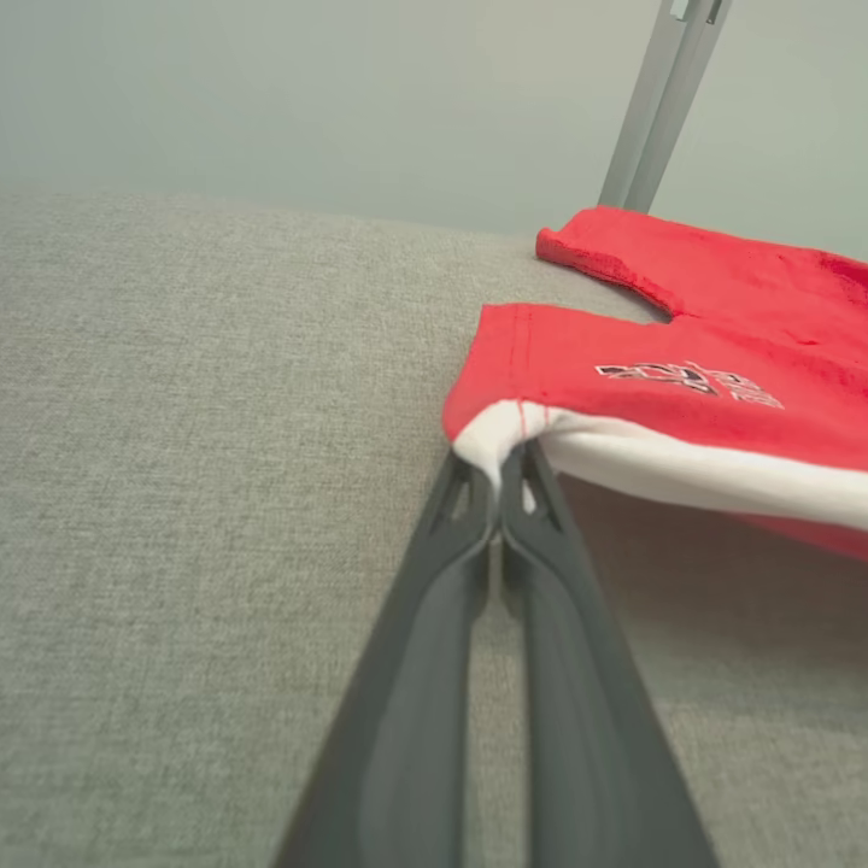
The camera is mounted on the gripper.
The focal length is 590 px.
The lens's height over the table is 132 millimeters.
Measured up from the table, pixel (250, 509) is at 0 millimeters.
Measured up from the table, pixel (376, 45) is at 17 millimeters.
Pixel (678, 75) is 37 millimeters above the table.
